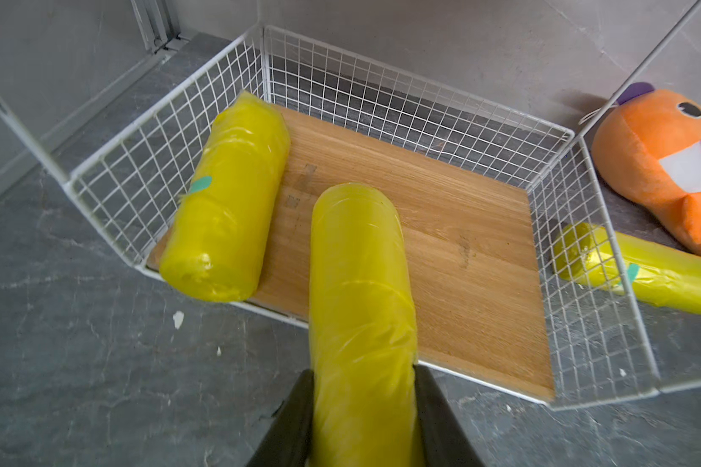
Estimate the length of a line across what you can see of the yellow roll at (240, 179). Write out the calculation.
Physical size ≈ 13.9 cm
Opposite edges: (199, 298), (267, 104)
Size in the image = √((267 - 199)² + (298 - 104)²) = 206 px
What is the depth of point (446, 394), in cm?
19.2
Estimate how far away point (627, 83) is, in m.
0.305
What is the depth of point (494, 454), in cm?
17.7
